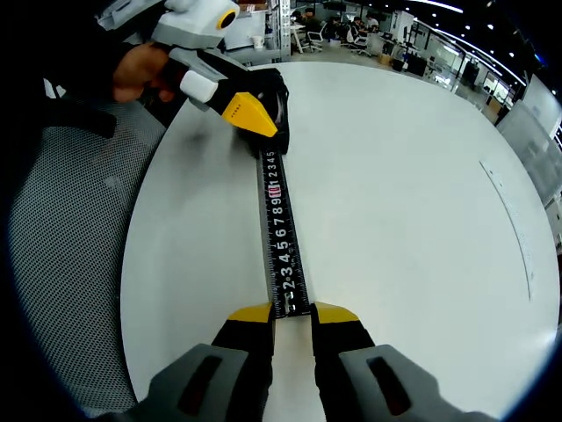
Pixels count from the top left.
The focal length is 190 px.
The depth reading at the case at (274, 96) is 6.0 in.
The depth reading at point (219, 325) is 4.7 in.
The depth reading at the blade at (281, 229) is 5.6 in.
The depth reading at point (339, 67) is 15.2 in.
